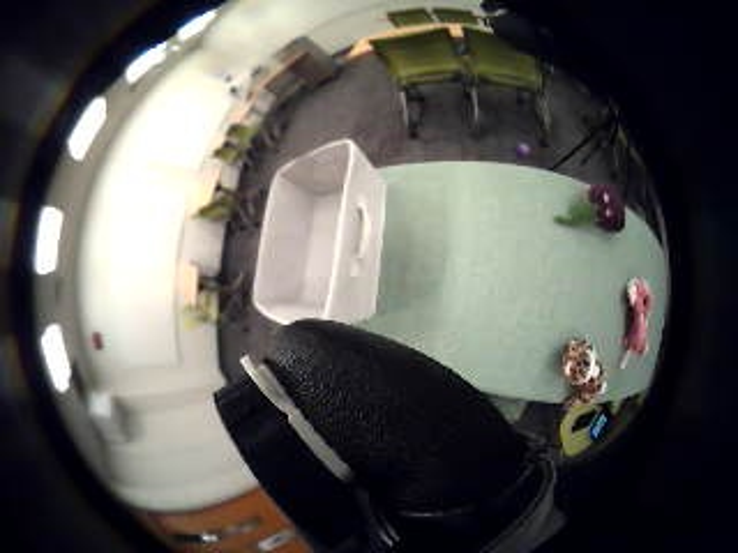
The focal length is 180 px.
So how far away from us is pixel 457,332 in this picture? In metres, please. Roughly is fine.
0.28
Which one's further back, pixel 333,125 or pixel 443,314?
pixel 333,125
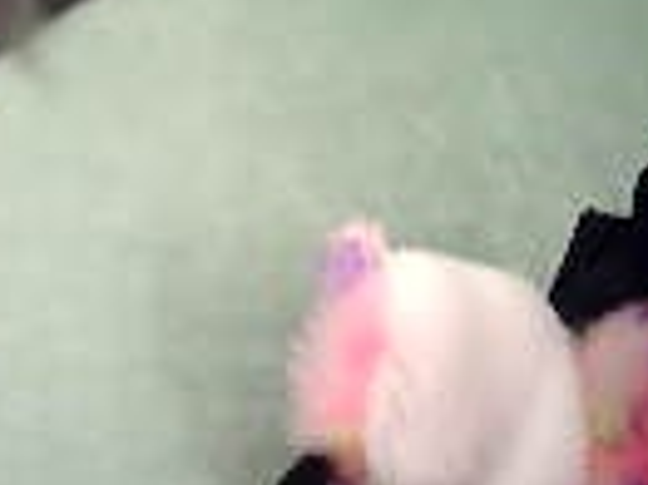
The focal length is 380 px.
So how far away from us is pixel 284,200 in this picture? In metres, please. Roughly is fine.
0.18
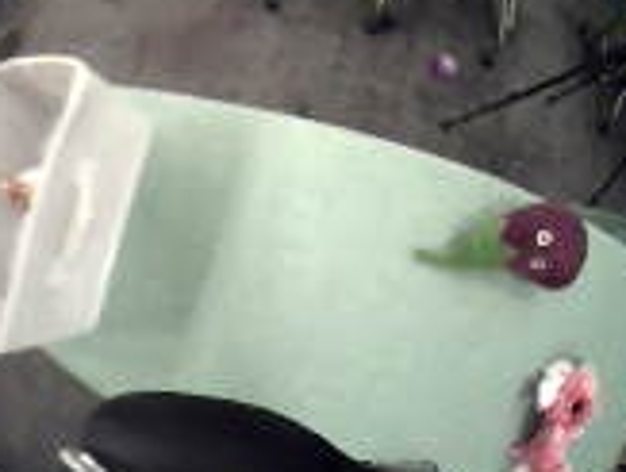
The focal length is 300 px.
So how far away from us is pixel 343,70 in this picture? In metres, please. Roughly is fine.
1.16
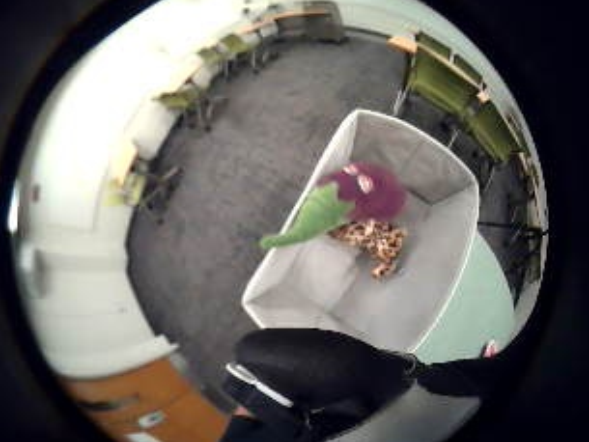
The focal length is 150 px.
So how far away from us is pixel 252,95 in this picture? In metres, please. Roughly is fine.
1.63
